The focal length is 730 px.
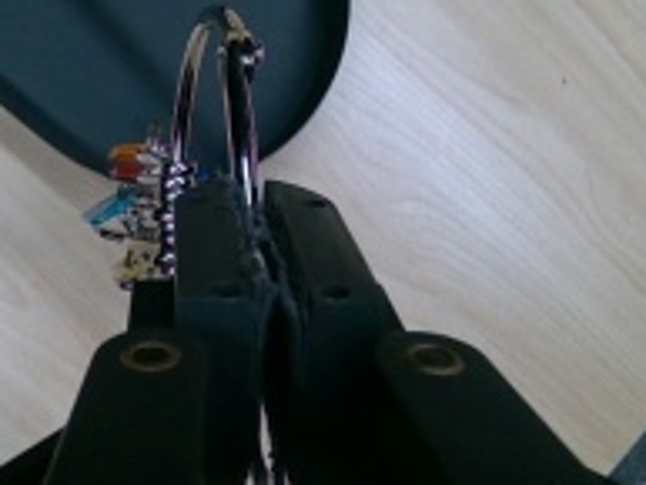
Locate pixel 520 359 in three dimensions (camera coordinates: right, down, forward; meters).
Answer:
(0.094, 0.057, 0.383)

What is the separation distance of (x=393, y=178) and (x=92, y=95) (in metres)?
0.145

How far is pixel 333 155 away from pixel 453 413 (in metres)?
0.282

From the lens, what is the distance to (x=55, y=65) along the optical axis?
29.9 cm

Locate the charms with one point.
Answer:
(138,209)

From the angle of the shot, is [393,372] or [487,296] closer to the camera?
[393,372]

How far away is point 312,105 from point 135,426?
0.270 m

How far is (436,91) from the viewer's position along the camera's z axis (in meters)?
0.358

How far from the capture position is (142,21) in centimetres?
30.9

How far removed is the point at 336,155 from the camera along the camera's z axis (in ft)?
1.131

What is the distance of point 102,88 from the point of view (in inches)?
12.05

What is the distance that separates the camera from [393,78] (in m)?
0.350

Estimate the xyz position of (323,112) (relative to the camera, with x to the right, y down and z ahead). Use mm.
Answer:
(-1, -61, 341)

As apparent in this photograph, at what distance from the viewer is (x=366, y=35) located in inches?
13.56

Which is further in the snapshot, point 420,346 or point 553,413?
point 553,413

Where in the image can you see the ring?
(219, 102)

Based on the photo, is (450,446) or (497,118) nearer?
(450,446)

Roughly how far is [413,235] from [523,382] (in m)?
0.094

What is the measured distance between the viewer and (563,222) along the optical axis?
384 millimetres
